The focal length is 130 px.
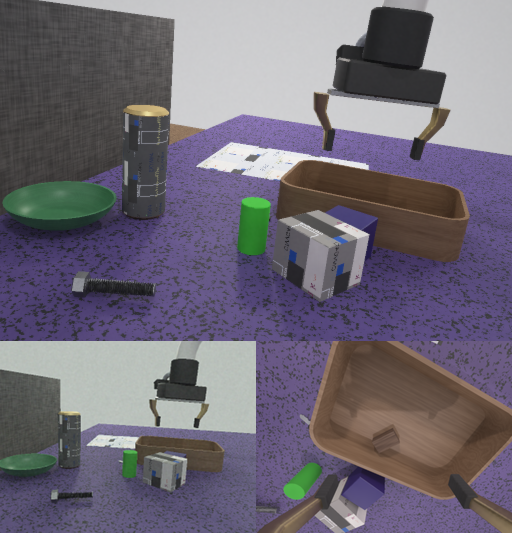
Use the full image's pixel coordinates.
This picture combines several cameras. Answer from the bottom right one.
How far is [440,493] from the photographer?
200 mm

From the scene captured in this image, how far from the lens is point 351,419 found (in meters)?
0.20

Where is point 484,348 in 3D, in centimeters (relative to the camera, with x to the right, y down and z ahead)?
(13.1, -11.6, 16.6)

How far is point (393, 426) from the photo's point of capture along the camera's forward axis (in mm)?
205

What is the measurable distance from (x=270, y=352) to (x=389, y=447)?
0.21 m

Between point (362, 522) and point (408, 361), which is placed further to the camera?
point (362, 522)

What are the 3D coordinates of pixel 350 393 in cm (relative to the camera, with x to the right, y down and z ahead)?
(-4.9, -6.4, 18.8)

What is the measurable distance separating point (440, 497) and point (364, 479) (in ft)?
0.39

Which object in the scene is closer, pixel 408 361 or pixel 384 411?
pixel 408 361

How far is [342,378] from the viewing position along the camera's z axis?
6.94 inches

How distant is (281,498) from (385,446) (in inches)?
10.42

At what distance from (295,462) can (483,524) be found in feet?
1.40

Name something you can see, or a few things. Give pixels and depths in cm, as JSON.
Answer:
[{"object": "cube", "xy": [364, 487], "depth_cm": 19.5}, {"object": "bolt", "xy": [267, 509], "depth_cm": 27.2}, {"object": "block", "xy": [385, 440], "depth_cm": 19.7}, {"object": "cylinder", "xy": [303, 481], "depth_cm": 19.7}, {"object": "bin", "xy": [417, 411], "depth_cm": 19.6}, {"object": "box", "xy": [342, 512], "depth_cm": 20.6}]

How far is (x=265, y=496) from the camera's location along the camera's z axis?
27.4 centimetres

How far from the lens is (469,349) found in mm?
167

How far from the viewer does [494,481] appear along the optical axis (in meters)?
0.24

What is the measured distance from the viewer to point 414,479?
0.20 meters

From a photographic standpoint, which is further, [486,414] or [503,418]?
[486,414]
